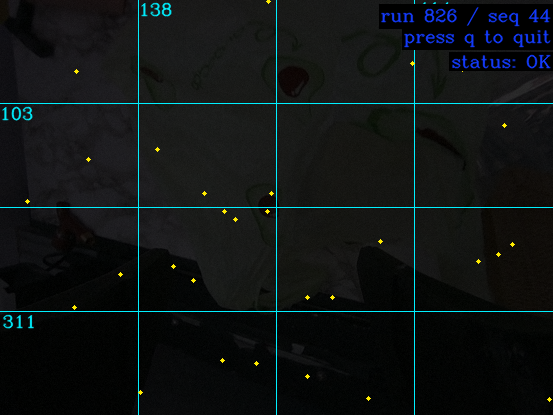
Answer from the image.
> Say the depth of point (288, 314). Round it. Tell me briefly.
It's 42 cm away.
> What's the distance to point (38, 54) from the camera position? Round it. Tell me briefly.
Close to 56 cm.
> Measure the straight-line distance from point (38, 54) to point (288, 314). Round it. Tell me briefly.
They're about 58 cm apart.
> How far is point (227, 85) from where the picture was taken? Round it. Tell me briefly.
About 26 cm.
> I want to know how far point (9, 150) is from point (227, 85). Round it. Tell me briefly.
roughly 68 cm
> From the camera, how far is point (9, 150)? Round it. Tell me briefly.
Close to 70 cm.
